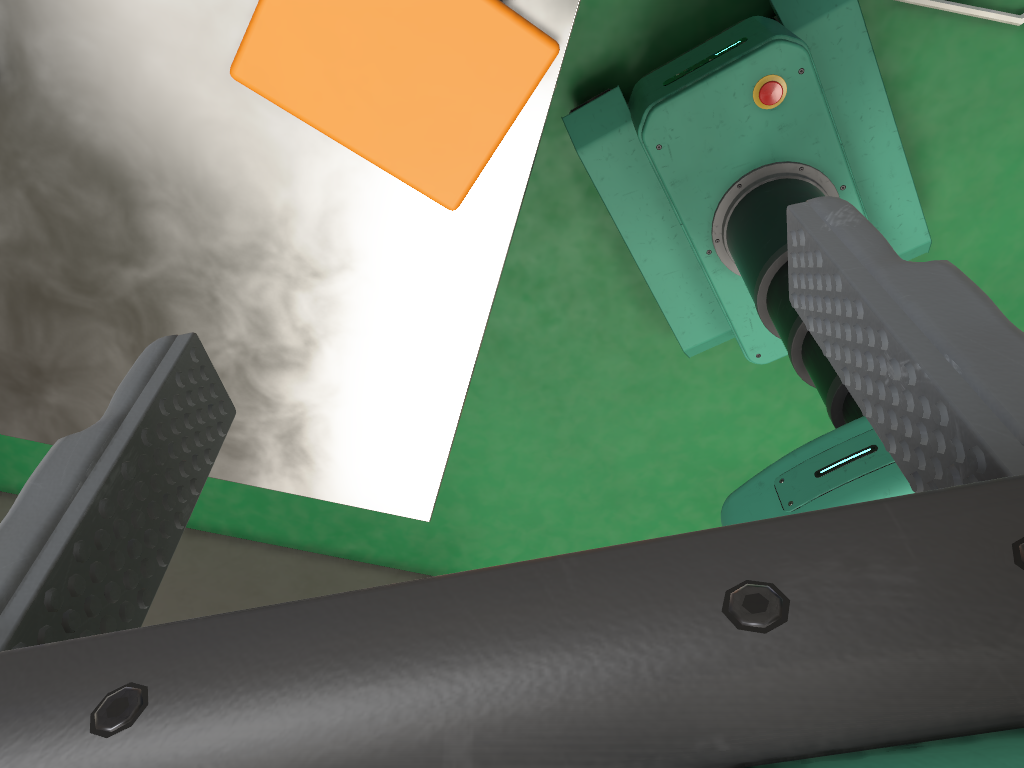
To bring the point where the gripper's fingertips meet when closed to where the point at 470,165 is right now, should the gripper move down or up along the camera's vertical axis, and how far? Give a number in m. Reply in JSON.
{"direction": "up", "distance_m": 0.142}

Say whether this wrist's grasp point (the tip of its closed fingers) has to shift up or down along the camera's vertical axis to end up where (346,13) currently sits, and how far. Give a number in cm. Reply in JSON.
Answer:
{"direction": "up", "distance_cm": 22.5}

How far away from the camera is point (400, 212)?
0.601m

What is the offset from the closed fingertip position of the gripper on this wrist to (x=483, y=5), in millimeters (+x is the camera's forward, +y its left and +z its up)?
(356, 14, 228)

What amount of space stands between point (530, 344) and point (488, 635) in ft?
5.259

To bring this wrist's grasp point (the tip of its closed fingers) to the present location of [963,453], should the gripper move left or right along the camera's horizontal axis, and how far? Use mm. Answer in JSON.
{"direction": "right", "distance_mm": 54}

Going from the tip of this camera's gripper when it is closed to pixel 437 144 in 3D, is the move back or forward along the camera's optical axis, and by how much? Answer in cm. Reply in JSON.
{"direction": "forward", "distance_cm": 40.7}

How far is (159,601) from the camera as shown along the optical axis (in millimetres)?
1794

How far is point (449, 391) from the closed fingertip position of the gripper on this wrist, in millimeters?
544

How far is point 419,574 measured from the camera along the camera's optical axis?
205.3 centimetres

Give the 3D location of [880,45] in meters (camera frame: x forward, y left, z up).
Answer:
(1.321, -0.610, 0.560)

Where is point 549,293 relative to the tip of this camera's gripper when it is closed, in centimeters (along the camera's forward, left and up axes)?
(144.1, -7.9, 16.8)

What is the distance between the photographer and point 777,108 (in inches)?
45.22

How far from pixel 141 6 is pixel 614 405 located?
134.1 centimetres

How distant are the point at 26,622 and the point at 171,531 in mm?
34

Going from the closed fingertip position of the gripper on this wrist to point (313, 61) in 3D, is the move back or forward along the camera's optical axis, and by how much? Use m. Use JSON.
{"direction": "forward", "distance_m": 0.377}

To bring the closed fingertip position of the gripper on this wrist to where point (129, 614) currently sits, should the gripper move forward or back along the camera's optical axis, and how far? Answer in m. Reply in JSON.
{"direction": "back", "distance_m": 0.037}

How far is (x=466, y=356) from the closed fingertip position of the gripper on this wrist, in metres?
0.522

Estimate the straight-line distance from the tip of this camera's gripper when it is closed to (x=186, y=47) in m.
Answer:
0.490

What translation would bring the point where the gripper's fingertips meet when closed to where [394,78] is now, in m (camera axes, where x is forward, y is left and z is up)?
(0.382, 0.075, 0.192)
